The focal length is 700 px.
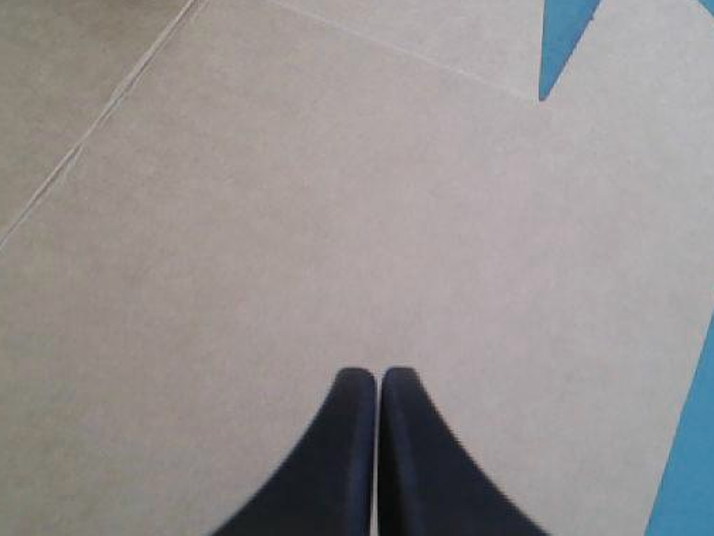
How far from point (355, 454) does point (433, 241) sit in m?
0.21

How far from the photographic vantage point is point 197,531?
10.05 inches

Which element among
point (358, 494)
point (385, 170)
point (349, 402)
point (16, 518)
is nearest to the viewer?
point (358, 494)

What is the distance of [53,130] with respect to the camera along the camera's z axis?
12.55 inches

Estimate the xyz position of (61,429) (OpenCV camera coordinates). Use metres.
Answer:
(-0.110, 0.060, 0.268)

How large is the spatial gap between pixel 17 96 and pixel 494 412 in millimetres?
255

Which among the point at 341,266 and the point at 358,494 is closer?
the point at 358,494

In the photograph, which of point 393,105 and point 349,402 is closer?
point 349,402

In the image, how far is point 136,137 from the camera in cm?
31.8

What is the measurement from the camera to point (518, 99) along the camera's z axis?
328 millimetres

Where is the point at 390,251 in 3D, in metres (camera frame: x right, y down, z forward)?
(0.015, -0.007, 0.298)

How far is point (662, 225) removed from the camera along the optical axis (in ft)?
0.99

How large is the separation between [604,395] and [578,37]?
0.584 ft

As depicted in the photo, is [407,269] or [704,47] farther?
[704,47]

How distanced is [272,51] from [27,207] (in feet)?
0.43

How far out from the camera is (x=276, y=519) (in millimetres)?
76

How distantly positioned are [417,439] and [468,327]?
0.638 feet

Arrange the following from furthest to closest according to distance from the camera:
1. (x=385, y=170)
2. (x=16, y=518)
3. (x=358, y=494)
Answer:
(x=385, y=170), (x=16, y=518), (x=358, y=494)

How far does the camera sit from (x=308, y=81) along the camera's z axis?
0.33m

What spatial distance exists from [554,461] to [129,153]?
0.22 meters

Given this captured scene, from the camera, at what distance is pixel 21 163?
1.022 ft

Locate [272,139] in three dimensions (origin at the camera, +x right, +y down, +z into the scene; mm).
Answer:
(-39, -59, 319)

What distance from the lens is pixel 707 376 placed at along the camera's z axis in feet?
0.91
